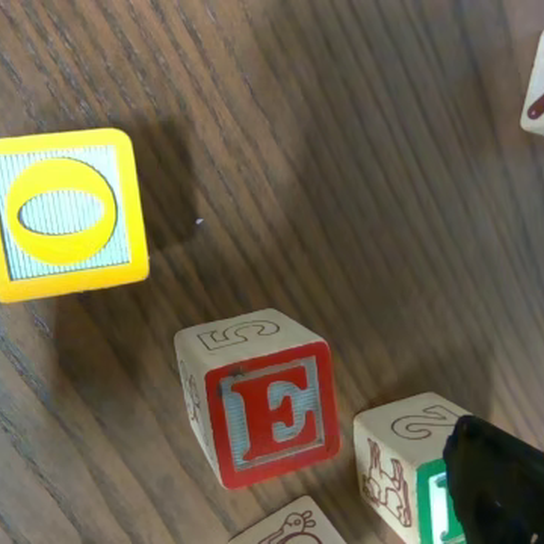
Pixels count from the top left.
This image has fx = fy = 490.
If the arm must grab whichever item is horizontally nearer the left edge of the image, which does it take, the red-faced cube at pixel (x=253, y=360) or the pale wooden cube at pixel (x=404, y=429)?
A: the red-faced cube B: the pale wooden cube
A
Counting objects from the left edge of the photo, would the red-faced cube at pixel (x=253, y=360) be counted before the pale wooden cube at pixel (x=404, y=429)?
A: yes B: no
A
